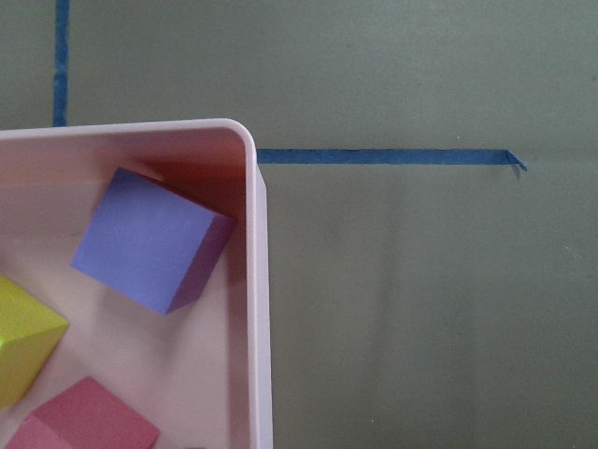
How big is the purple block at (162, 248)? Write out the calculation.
Physical size ~ 7.9 cm
Edges: (93, 214), (210, 273)
Size in pixels = sqrt((210 - 93)**2 + (273 - 214)**2) = 131 px
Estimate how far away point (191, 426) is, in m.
0.29
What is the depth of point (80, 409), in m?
0.26
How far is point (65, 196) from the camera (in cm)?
30.0
